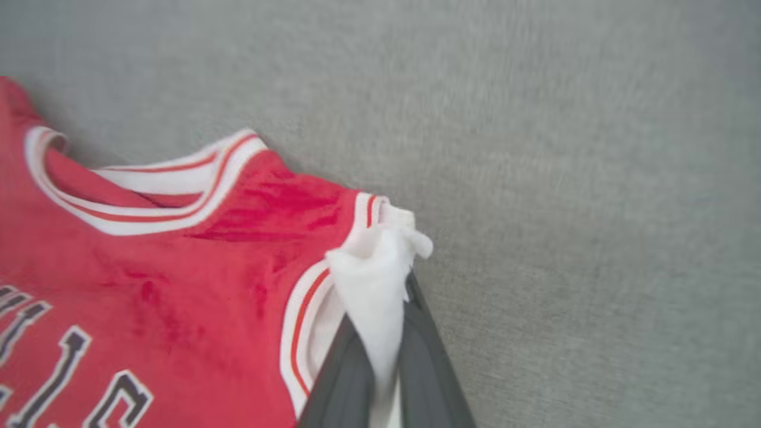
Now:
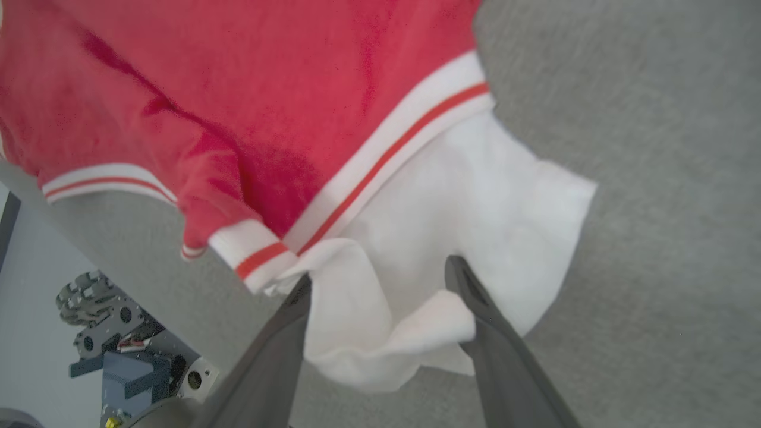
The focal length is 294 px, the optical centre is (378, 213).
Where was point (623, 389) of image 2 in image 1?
out of view
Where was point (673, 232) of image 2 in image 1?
out of view
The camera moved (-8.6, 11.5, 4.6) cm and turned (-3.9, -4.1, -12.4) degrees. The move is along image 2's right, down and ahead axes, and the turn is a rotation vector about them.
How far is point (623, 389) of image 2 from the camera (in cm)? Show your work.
Same point in image 1: out of view, so can't triangulate
Estimated depth ≈ 10.4 cm
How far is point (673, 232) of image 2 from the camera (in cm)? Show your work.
Same point in image 1: out of view, so can't triangulate
Estimated depth ≈ 9.8 cm
